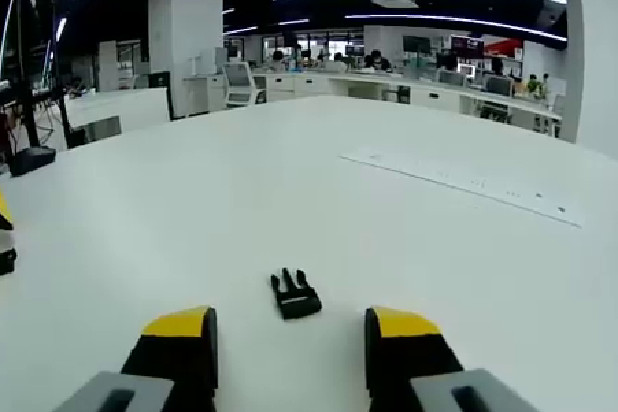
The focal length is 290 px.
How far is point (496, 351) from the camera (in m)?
0.093
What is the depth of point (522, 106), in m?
1.738
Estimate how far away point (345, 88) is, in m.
2.913
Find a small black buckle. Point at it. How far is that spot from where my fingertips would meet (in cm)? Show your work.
Where the fingertips would meet: at (317, 306), depth: about 12.8 cm
Small black buckle: at (299, 301), depth: about 12.8 cm
Ahead = object depth - fingertip depth = 12.8 - 12.8 = 0.0 cm
Right of the fingertips: about -0.9 cm
Down from the fingertips: about -0.2 cm
Straight-line distance = sqrt(ahead^2 + right^2 + down^2) = sqrt(0.0^2 + (-0.9)^2 + (-0.2)^2) = 0.9 cm
